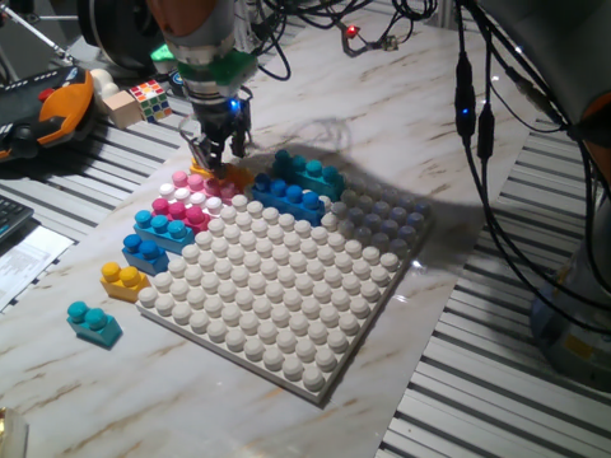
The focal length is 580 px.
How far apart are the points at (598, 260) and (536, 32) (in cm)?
29.1
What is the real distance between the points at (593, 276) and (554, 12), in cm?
32.2
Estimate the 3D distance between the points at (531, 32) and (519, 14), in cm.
1.9
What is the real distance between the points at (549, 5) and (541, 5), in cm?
0.6
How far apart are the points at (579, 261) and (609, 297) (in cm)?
5.6
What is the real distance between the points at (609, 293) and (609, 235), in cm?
6.5
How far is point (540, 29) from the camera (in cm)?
50.5
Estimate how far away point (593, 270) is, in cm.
67.6
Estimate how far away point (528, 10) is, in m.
0.498
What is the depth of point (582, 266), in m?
0.694
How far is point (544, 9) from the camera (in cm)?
49.0
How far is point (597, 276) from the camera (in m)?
0.672
